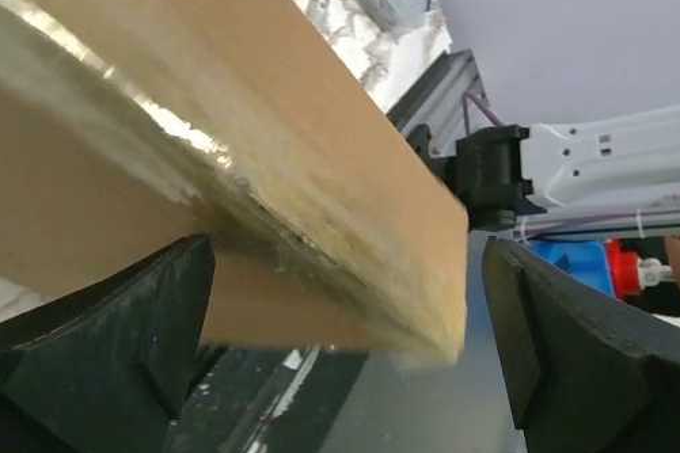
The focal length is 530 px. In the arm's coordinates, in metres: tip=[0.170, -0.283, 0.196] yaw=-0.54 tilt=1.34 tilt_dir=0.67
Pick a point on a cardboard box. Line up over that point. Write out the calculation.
Cardboard box: pixel (136, 94)
Spot straight below the gripper: (35, 281)
Gap right in the picture ~ -0.066 m, after correcting for the viewing angle (in raw pixels, the point is right of the landing spot)
Gap up in the picture ~ 0.024 m
Picture right, in the arm's axes = (cos(yaw), sin(yaw)) = (cos(-0.54), sin(-0.54)) = (0.858, -0.514)
Picture up, in the arm's axes = (-sin(yaw), cos(yaw)) = (0.514, 0.858)
Move = gap right * picture right + gap up * picture up = -0.066 * (0.858, -0.514) + 0.024 * (0.514, 0.858) = (-0.044, 0.055) m
New position = tip + move = (0.170, -0.283) + (-0.044, 0.055) = (0.126, -0.228) m
Distance to move = sqrt((-0.044)**2 + 0.055**2) = 0.070 m
Lined up before moving (within 0.02 m)? 0.070 >= 0.02, so no
